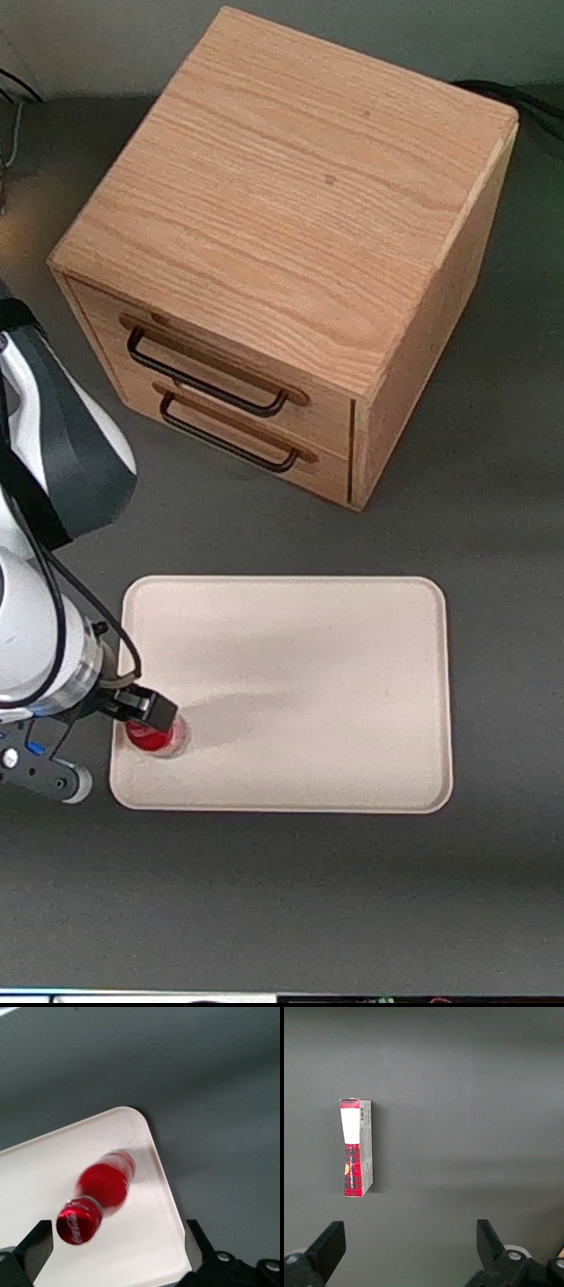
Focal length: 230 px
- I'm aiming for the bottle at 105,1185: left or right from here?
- left
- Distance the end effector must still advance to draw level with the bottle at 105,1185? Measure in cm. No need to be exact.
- around 5 cm
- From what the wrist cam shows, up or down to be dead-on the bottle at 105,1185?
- up
